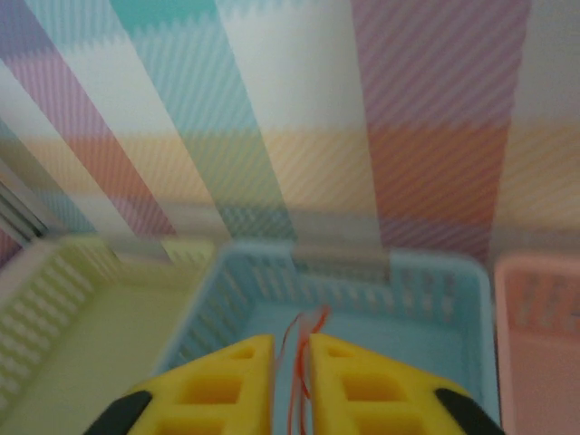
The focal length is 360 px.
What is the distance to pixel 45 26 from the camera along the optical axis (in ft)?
0.96

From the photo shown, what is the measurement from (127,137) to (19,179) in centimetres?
28.6

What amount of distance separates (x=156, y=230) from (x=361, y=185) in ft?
0.99

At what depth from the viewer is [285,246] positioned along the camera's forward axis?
0.30 m

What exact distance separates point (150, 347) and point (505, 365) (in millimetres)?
313

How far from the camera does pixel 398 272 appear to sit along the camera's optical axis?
0.877 feet

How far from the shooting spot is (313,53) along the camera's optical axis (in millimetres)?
228

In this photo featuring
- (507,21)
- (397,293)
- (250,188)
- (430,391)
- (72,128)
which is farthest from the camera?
(72,128)

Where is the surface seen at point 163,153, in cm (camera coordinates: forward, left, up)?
(35.6, 12.2, 6.5)

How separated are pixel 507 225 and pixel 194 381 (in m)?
0.27

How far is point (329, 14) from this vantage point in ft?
0.68

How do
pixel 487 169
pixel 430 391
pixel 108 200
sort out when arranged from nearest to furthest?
pixel 430 391 < pixel 487 169 < pixel 108 200

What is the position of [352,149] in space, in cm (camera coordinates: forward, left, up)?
(27.0, -5.0, 5.2)

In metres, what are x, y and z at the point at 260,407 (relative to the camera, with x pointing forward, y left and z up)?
(0.062, 0.004, -0.033)

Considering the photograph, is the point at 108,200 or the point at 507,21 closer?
the point at 507,21

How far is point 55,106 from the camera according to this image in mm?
365

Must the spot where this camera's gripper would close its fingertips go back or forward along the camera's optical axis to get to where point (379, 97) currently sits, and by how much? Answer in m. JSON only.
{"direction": "forward", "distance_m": 0.140}

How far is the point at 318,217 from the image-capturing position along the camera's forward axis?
1.109 feet

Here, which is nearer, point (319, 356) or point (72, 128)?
point (319, 356)

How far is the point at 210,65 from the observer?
26.2cm

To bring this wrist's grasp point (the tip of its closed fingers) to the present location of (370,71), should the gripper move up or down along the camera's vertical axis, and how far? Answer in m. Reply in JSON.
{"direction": "up", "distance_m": 0.128}

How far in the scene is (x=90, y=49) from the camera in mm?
294

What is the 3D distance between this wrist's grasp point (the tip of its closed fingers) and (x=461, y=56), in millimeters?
191

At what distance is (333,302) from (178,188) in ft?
0.67

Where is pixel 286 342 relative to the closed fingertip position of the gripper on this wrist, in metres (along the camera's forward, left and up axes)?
(0.233, 0.001, -0.078)

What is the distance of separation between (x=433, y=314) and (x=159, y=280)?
0.28m

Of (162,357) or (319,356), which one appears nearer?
(319,356)
